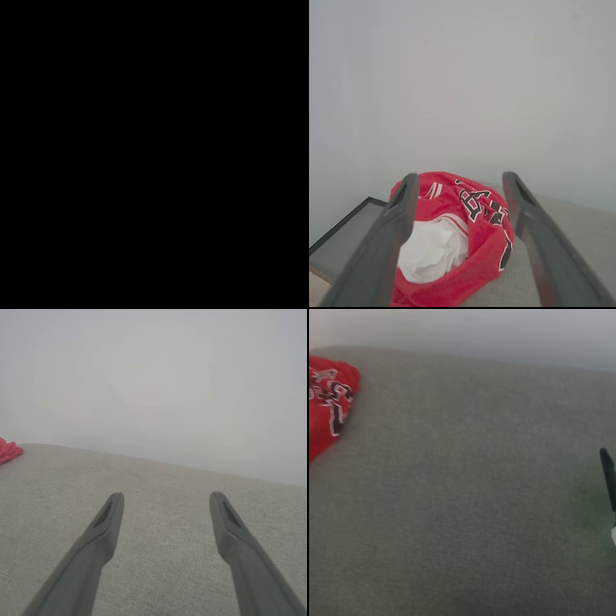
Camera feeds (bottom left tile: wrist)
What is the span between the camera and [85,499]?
0.324m

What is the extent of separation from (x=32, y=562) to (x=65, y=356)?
0.488 meters

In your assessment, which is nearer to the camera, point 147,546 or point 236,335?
point 147,546

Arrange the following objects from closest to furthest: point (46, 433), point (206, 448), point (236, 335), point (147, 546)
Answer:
point (147, 546)
point (236, 335)
point (206, 448)
point (46, 433)

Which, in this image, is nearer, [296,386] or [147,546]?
[147,546]

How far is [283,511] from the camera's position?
27.1 cm

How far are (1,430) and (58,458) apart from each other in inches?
21.11

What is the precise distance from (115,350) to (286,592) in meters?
0.519

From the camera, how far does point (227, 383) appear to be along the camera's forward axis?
16.25 inches

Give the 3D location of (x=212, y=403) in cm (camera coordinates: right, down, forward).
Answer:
(12.5, -12.7, 44.4)

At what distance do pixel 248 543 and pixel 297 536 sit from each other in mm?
217

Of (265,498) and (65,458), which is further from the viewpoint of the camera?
(65,458)

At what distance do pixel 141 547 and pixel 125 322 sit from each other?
0.433 meters

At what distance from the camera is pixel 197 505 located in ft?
0.953

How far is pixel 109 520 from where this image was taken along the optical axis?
90 mm

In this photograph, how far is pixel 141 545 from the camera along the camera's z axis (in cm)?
24.3

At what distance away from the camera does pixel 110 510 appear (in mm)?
95

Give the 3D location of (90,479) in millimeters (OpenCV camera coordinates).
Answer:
(-108, 29, 370)

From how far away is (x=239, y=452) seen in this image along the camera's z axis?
47.2 cm

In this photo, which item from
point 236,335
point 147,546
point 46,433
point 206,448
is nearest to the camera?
point 147,546

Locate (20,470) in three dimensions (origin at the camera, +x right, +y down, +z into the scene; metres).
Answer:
(-0.265, 0.017, 0.428)

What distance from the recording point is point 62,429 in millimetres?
671

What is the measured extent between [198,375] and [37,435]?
58.4cm
